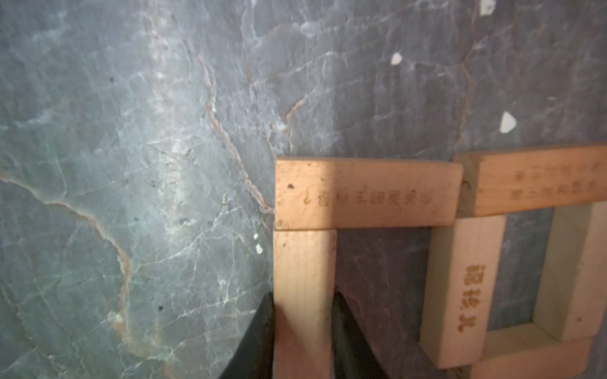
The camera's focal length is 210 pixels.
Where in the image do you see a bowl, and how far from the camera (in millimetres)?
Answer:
This photo doesn't show any bowl.
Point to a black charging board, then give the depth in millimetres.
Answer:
I don't see the black charging board anywhere in the frame.
What's the range from the camera to point (453, 102) in millimetres? No need to be exact.
Answer:
96 millimeters
How far is the marked bar at (364, 194) from where the picture was taken in millimetres? No need to be exact.
Answer:
84 millimeters
the depth at point (49, 218) in millimetres? No need to be exact.
Answer:
82 millimeters
